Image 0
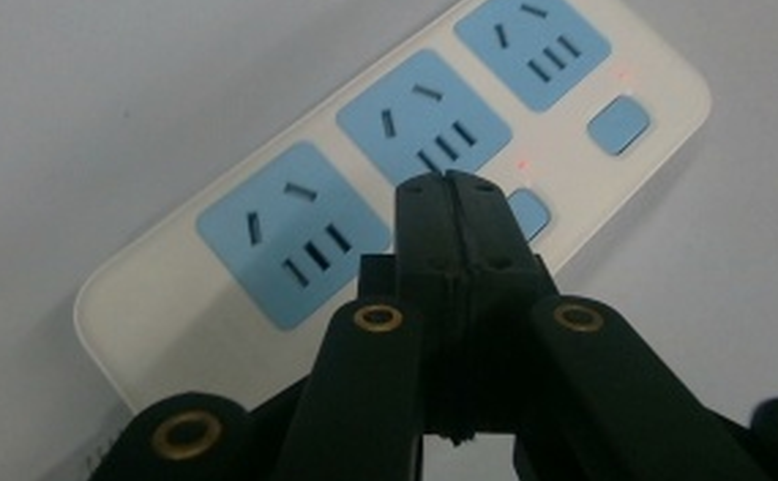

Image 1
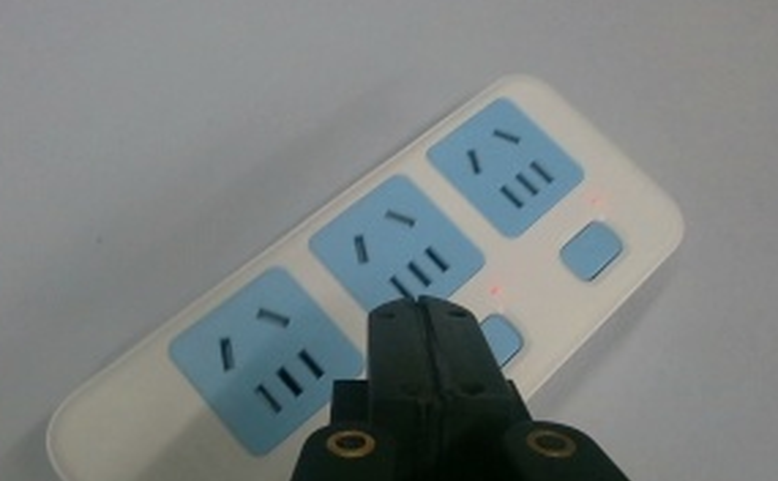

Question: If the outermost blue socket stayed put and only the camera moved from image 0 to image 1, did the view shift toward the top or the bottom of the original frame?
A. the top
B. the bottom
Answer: A

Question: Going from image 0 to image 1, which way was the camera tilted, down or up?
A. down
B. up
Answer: B

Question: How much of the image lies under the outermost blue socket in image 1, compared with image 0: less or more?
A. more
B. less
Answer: B

